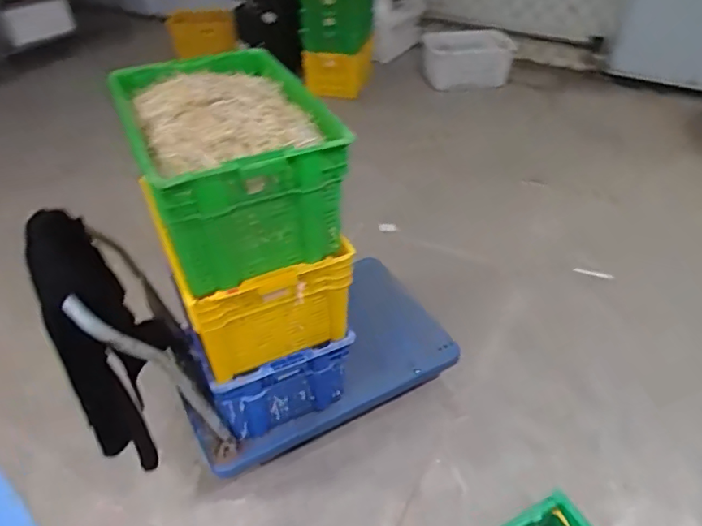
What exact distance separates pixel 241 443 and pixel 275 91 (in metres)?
0.996

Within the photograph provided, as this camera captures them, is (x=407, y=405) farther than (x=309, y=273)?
Yes

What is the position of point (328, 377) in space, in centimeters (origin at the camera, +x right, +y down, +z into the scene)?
(-6.7, 34.6, 159.0)

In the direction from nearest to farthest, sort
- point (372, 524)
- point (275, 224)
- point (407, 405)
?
point (275, 224)
point (372, 524)
point (407, 405)

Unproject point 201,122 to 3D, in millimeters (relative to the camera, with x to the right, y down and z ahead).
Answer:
(-312, -295, 1105)

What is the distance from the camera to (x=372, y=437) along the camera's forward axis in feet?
5.965

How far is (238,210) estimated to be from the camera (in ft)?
3.396

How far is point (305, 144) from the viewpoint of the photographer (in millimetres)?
1066

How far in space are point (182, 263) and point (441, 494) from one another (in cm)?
111.8

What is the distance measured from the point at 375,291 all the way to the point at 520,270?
822 millimetres

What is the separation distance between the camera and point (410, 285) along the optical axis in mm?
2531

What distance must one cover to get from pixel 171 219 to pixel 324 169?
1.043 feet

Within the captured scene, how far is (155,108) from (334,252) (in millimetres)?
507

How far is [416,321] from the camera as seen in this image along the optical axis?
194.6cm

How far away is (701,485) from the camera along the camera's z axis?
5.754 ft

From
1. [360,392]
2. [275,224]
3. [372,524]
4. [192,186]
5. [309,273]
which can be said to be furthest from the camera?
[360,392]

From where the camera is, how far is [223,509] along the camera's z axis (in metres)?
1.591

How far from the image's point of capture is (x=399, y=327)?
1.937m

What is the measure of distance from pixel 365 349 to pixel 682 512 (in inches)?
44.45

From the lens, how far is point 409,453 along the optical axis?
1.768 m

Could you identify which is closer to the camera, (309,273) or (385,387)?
(309,273)

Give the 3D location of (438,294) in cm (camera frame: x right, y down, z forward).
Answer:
(41.1, 14.7, 248.5)

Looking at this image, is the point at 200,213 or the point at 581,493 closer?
the point at 200,213
